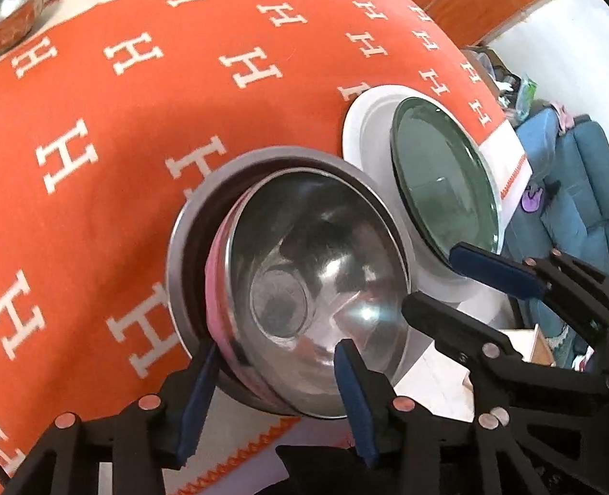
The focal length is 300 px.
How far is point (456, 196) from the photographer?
0.256m

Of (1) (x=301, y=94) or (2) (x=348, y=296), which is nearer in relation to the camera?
(2) (x=348, y=296)

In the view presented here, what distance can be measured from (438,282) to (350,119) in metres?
0.157

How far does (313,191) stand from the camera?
0.508 feet

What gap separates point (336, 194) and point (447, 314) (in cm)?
8.5

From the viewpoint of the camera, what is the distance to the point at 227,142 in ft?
0.675

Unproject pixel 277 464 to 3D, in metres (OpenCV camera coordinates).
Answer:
(-0.016, 0.159, 0.175)

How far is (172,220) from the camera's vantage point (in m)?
0.180

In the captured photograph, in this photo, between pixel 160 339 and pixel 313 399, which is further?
pixel 160 339

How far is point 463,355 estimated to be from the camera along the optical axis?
100 millimetres

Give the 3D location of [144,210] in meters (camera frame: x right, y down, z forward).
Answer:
(-0.104, -0.026, 0.173)

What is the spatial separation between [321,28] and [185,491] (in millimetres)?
464

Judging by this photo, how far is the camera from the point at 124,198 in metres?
0.169

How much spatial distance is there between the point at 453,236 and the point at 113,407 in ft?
0.950

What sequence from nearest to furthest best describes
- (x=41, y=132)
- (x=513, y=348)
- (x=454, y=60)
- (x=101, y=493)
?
(x=513, y=348)
(x=101, y=493)
(x=41, y=132)
(x=454, y=60)

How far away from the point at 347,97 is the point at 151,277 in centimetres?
23.3

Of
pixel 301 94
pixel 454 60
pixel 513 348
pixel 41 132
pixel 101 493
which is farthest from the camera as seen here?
pixel 454 60

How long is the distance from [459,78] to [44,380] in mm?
623

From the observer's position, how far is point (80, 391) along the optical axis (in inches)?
5.20

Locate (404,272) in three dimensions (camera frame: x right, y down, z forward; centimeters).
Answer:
(6.2, 1.5, 17.4)

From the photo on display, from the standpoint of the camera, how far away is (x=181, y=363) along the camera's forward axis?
0.165m

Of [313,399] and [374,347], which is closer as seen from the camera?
[313,399]

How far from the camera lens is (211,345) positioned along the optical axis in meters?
0.109
